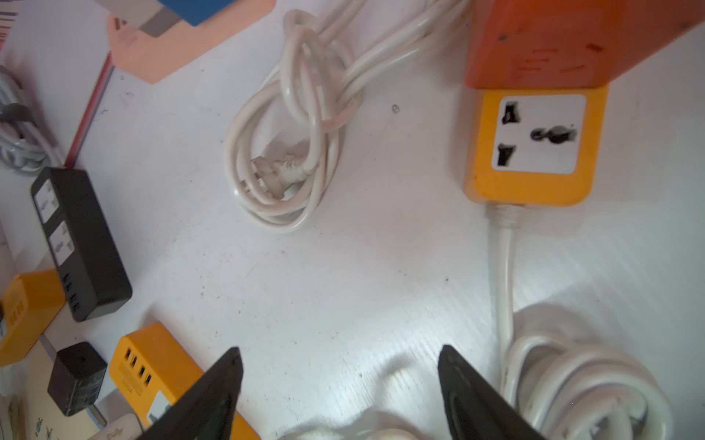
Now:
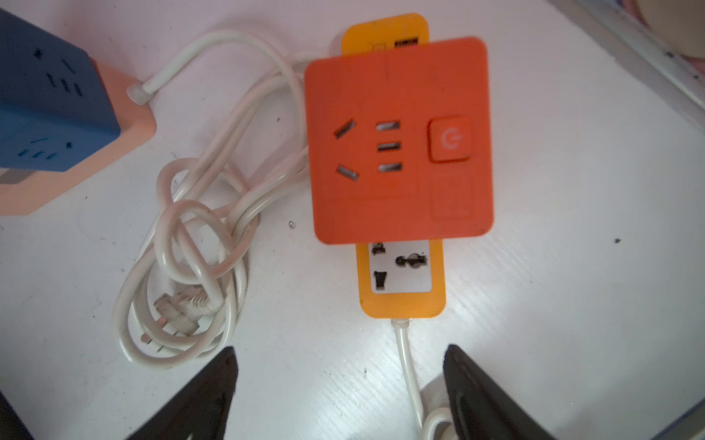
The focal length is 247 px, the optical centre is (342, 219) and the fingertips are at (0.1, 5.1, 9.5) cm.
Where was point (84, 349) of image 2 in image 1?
[178, 210]
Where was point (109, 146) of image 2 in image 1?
[232, 13]
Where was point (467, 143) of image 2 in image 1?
out of view
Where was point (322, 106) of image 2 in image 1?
out of view
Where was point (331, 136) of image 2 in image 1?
out of view
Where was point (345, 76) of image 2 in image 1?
out of view
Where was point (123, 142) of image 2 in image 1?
[244, 11]
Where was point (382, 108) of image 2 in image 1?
out of view
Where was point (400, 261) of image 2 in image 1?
[536, 137]
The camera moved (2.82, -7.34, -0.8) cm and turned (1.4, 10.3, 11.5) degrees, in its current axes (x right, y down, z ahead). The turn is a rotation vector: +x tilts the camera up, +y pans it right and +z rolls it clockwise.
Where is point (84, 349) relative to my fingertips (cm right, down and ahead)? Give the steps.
Match in image 1: (178, 210)
Lens distortion: small, but non-square pixels can throw off triangulation
Depth ≈ 21.3 cm
Right of the camera ≈ -22.3 cm
Down from the camera ≈ 10.5 cm
Offset = (right, down, depth) - fingertips = (-22.3, 10.5, 21.3) - (0.1, 5.1, 9.5) = (-22.4, 5.4, 11.8) cm
Would closing now pinch that exact spot? no
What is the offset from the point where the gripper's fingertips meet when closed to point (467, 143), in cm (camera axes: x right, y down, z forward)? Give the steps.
Match in image 1: out of view, so can't triangulate
Depth ≈ 8.1 cm
Right of the camera ≈ 4.1 cm
Down from the camera ≈ -2.3 cm
Offset = (right, down, depth) - fingertips = (4.1, -2.3, 8.1) - (0.1, 5.1, 9.5) = (4.0, -7.4, -1.4) cm
Would closing now pinch that exact spot? no
